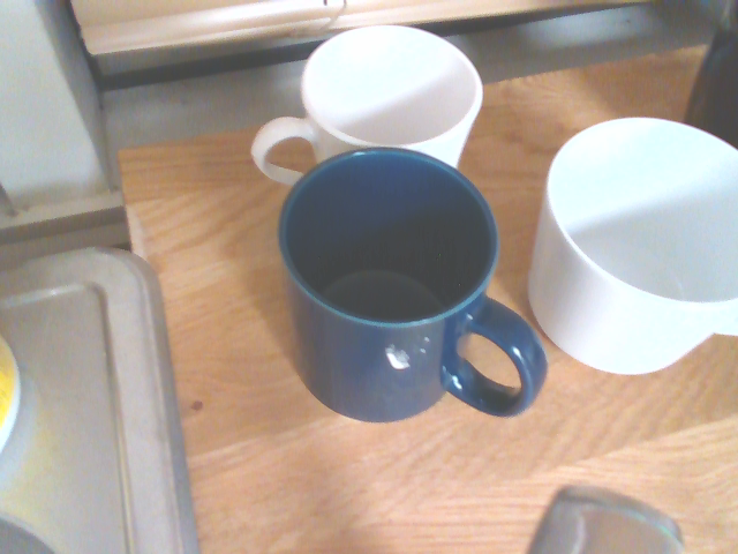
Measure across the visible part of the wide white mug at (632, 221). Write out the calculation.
Actual size ≈ 11.6 cm
Endpoints: (632, 118), (632, 374)
Size in the image = 374 - 118 = 256 px
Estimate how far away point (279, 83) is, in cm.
53.9
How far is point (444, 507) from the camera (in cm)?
29.4
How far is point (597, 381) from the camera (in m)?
0.329
